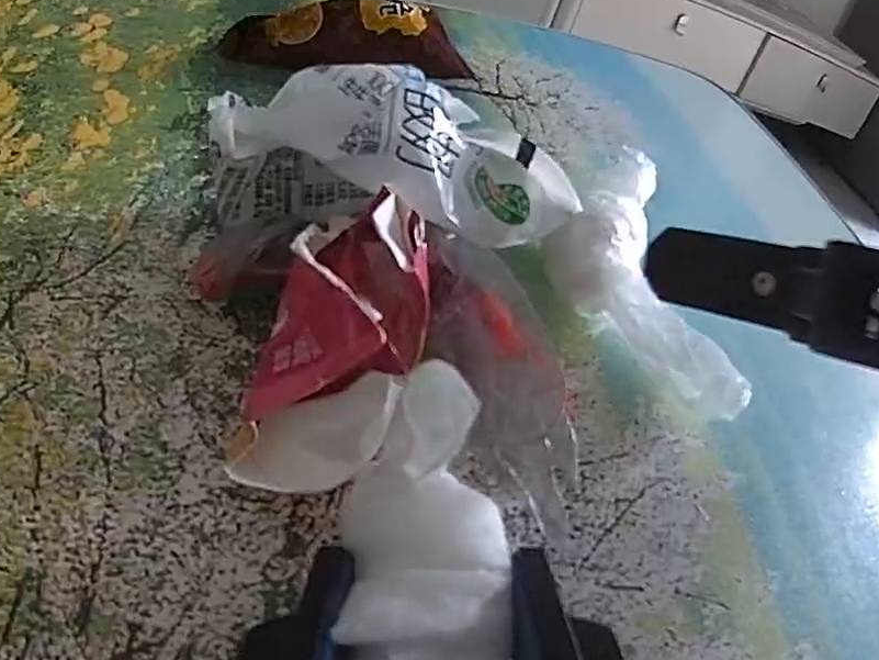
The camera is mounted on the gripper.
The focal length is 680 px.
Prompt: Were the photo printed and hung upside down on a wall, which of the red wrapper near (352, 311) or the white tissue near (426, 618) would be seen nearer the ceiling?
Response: the white tissue

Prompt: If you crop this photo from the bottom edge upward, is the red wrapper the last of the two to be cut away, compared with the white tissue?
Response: yes

